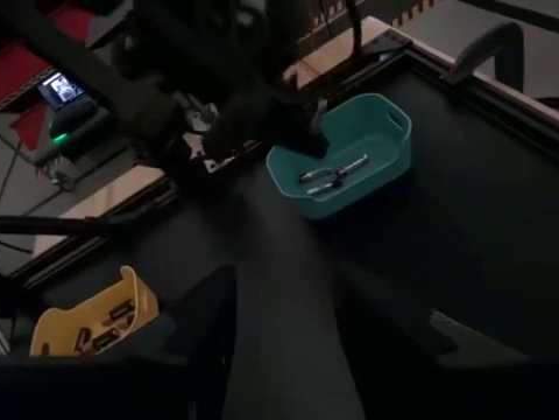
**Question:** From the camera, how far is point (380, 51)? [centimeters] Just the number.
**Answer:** 57.2

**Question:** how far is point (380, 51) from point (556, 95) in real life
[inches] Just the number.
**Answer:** 48.1

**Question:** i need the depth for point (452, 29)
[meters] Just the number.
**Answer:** 1.920

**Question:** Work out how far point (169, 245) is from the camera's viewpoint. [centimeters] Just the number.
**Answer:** 53.4

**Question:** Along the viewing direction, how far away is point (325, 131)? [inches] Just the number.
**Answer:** 18.8

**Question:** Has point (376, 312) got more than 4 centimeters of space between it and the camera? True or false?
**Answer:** True.

